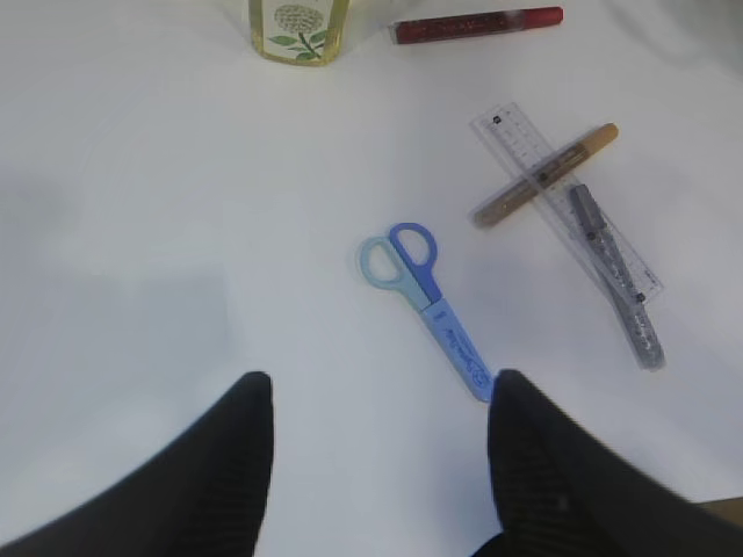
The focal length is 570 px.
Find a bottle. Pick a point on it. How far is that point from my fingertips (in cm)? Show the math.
Where the fingertips would meet: at (382, 410), depth: about 12.0 cm
Bottle: at (295, 34), depth: about 35.7 cm
Forward = object depth - fingertip depth = 35.7 - 12.0 = 23.7 cm
Right of the fingertips: about -5.0 cm
Down from the fingertips: about -17.2 cm
Distance = sqrt(forward^2 + right^2 + down^2) = sqrt(23.7^2 + (-5.0)^2 + (-17.2)^2) = 29.7 cm
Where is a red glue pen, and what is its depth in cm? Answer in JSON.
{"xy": [512, 20], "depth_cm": 42.0}
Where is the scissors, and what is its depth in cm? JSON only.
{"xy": [413, 281], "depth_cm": 35.5}
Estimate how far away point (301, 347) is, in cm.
33.6
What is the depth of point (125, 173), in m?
0.344
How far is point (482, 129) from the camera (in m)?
0.400
